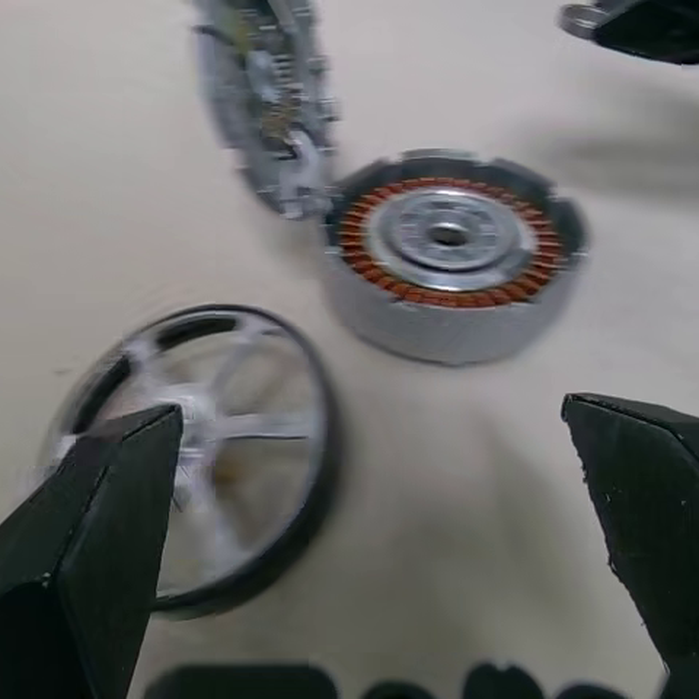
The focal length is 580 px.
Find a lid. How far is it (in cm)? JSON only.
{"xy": [265, 69], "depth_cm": 16.7}
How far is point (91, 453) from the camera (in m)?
0.076
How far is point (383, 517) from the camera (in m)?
0.151
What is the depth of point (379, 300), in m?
0.175
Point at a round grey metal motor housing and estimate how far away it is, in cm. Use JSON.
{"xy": [456, 251], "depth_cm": 18.8}
